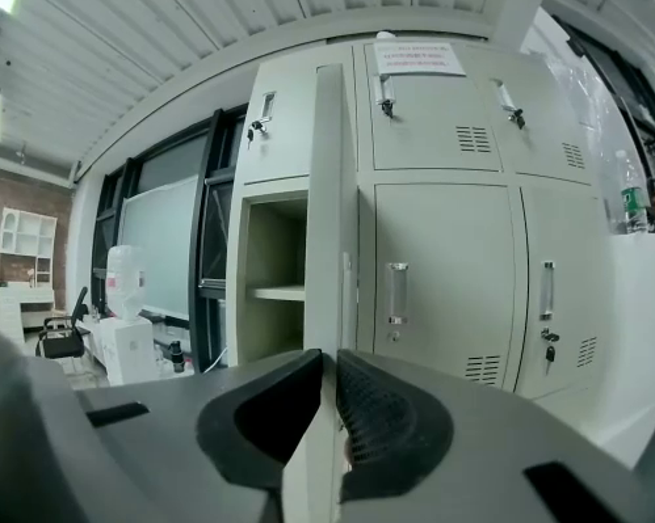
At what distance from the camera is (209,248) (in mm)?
1384

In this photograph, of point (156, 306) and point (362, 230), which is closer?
point (362, 230)

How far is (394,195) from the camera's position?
1.118 feet

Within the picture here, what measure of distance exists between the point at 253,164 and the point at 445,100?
458 millimetres

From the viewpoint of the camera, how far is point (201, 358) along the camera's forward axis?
1294 millimetres

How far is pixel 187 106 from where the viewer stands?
131.1 cm

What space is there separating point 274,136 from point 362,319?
0.440 m

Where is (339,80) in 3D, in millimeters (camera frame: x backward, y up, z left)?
(-117, 136, -8)

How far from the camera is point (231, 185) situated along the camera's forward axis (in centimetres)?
135.7

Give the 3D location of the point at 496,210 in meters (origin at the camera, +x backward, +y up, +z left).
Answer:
(-0.292, 0.093, -0.312)

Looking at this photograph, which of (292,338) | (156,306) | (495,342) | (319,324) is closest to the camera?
(319,324)

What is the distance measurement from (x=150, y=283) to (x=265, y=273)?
1943mm

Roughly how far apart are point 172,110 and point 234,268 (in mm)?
2136

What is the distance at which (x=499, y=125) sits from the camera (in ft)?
0.943

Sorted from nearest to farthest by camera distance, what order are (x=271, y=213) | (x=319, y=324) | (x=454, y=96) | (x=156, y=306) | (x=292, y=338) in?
(x=319, y=324) → (x=454, y=96) → (x=271, y=213) → (x=292, y=338) → (x=156, y=306)

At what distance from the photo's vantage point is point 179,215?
153.9 cm

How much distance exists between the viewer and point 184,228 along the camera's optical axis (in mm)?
1502

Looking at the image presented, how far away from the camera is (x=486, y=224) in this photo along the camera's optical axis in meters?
0.297

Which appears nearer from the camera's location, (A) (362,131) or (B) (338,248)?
(B) (338,248)

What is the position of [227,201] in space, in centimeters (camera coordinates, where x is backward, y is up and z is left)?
(-139.6, 45.9, 76.6)

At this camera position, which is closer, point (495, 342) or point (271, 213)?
point (495, 342)

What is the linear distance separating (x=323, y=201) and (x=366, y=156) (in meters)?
0.305

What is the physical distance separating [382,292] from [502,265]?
0.744 ft
